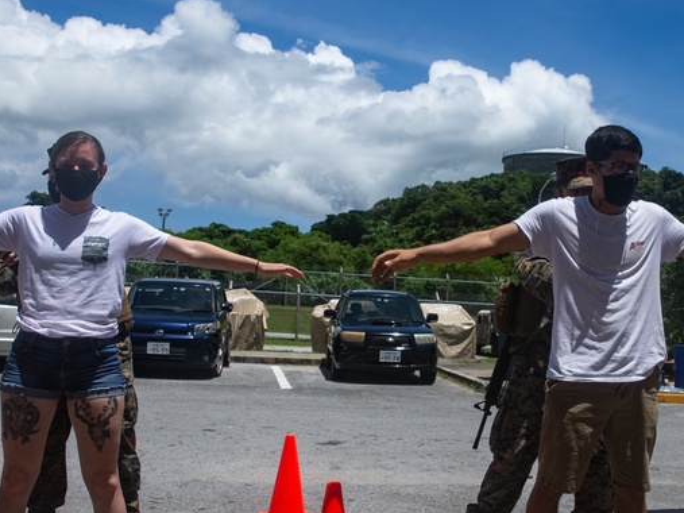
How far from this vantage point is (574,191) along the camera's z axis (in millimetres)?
4842

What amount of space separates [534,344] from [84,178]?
2.19 m

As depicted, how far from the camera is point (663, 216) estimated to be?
4.32 m

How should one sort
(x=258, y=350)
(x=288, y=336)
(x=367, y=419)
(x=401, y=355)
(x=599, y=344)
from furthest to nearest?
(x=288, y=336)
(x=258, y=350)
(x=401, y=355)
(x=367, y=419)
(x=599, y=344)

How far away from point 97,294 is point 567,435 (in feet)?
6.63

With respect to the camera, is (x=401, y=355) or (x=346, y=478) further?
(x=401, y=355)

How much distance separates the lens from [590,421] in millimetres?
4117

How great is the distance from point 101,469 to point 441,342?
59.9 feet

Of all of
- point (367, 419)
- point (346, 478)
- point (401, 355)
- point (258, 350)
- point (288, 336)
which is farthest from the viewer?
point (288, 336)

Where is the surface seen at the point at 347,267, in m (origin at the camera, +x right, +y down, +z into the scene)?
(0.31, 0.60, 51.76)

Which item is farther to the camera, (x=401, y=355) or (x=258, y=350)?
(x=258, y=350)

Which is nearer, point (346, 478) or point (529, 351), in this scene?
point (529, 351)

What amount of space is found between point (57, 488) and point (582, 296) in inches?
104

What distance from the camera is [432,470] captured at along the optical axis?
8.34m

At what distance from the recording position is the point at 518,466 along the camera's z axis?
4.67m

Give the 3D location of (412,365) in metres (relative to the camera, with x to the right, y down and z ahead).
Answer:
(1.19, 1.84, 16.89)

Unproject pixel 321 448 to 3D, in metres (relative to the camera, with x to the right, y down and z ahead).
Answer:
(-0.18, 1.81, 9.48)

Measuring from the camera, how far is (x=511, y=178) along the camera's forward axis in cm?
7744

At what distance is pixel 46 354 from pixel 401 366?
42.7 feet

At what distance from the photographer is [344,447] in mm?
9612

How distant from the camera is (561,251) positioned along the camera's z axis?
420 centimetres

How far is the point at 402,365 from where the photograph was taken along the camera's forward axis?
16.8 meters

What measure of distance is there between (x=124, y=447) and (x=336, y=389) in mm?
11086
